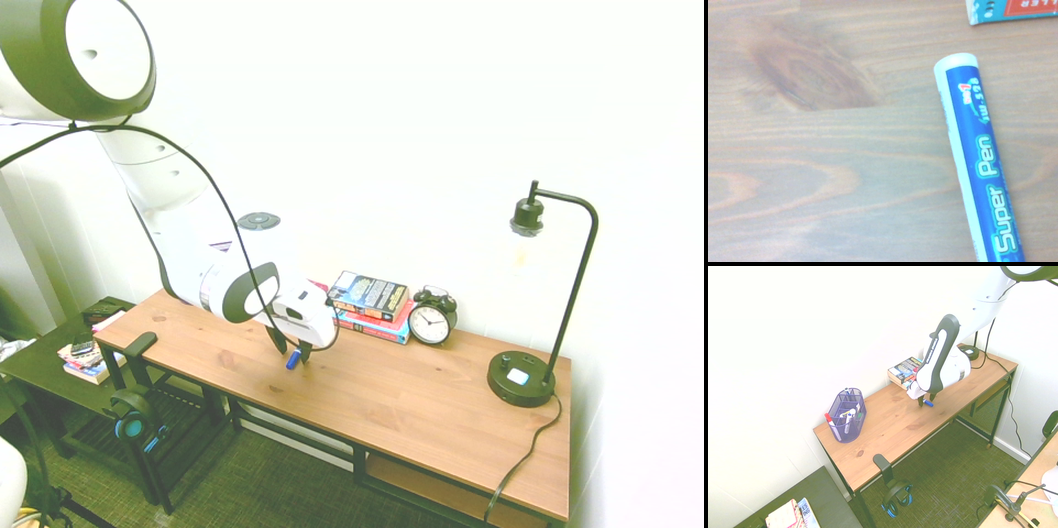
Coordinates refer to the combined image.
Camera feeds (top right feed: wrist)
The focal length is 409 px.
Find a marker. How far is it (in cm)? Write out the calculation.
Pixel: (988, 197)
Opposite edges: (963, 197), (1007, 186)
Size in the image = √((1007 - 963)² + (197 - 186)²) = 45 px
Actual size ≈ 1.6 cm
Depth = focal length × actual size / size in the image = 409 × 1.6 / 45 = 14.5 cm
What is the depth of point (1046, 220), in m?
0.158
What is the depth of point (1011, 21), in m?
0.175
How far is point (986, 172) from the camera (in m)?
0.146
